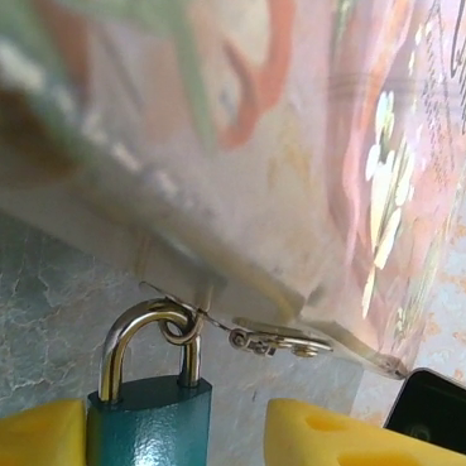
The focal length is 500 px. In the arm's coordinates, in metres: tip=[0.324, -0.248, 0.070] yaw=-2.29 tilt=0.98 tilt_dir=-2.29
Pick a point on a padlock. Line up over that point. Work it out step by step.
Padlock: at (147, 424)
Going straight down, the gripper lands at: (176, 421)
Error right in the image ≈ -0.006 m
Error up in the image ≈ 0.003 m
Image right, in the arm's axes = (cos(yaw), sin(yaw)) = (cos(-2.29), sin(-2.29)) = (-0.659, -0.752)
Image up, in the arm's axes = (-sin(yaw), cos(yaw)) = (0.752, -0.659)
Move = error right × image right + error up × image up = -0.006 × (-0.659, -0.752) + 0.003 × (0.752, -0.659) = (0.006, 0.003) m
New position = tip + move = (0.324, -0.248) + (0.006, 0.003) = (0.330, -0.245) m
Distance to move = √(0.006² + 0.003²) = 0.007 m
Already lined up (within 0.02 m)? 0.007 < 0.02, so yes
